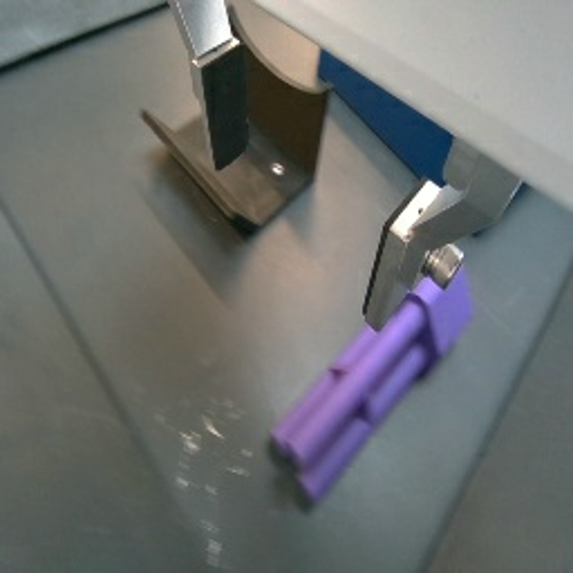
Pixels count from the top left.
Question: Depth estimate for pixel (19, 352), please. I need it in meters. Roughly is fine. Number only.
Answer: 0.20

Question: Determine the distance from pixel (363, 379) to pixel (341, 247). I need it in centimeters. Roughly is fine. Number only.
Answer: 12

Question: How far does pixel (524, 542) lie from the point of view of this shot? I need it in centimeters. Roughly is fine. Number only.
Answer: 18

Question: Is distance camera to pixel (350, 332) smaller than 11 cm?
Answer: no

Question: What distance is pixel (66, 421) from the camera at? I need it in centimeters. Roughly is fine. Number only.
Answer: 19

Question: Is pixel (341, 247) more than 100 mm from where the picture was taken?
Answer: yes

